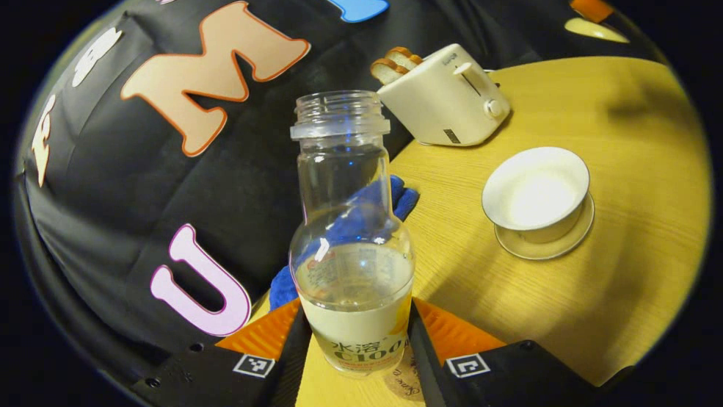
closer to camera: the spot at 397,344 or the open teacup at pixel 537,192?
The spot at 397,344
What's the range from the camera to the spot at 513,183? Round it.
Around 15 cm
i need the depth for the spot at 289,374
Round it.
Around 7 cm
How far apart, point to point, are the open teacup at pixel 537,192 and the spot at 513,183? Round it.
Around 2 cm
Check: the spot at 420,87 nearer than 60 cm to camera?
Yes
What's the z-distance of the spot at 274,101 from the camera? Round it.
Around 41 cm
